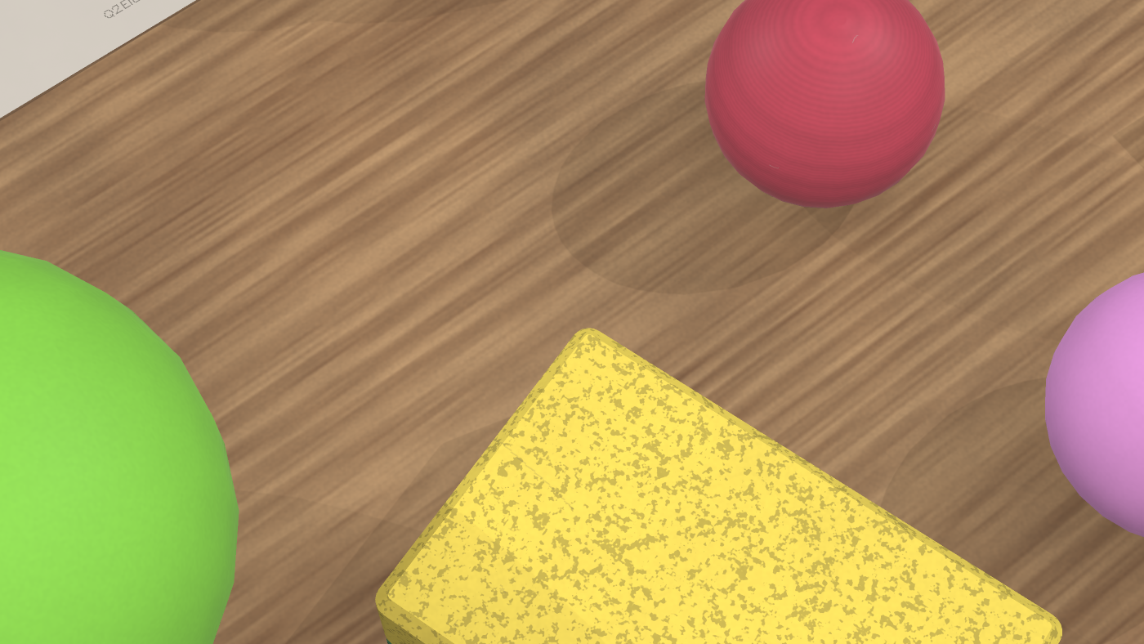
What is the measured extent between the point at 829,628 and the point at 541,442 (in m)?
0.05

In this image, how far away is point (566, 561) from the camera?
27.2 centimetres

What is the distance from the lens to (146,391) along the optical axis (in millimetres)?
246

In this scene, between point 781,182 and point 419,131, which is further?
point 419,131

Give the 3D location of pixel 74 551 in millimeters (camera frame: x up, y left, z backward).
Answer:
(-28, 61, -230)

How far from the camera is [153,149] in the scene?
1.085ft

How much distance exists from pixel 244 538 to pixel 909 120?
0.12m

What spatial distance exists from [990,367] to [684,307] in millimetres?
52

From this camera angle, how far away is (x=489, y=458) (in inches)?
10.98

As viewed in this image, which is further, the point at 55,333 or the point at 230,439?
the point at 230,439

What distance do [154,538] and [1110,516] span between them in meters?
0.14

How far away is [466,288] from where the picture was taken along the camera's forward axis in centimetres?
31.9

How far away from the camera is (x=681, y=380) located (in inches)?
12.28

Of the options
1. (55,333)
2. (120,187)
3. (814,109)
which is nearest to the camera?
(55,333)

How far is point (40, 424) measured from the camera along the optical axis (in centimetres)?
23.2

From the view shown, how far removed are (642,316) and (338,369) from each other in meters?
0.05

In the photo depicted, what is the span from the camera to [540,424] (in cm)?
28.1

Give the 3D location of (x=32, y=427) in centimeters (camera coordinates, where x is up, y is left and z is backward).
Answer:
(-1.3, 6.7, -23.1)

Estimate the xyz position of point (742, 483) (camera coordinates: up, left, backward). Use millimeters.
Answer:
(-24, -25, -277)

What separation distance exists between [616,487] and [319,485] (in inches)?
2.14

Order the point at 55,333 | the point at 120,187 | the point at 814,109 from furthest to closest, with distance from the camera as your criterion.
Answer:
the point at 120,187 > the point at 814,109 > the point at 55,333

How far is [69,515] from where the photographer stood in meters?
0.23
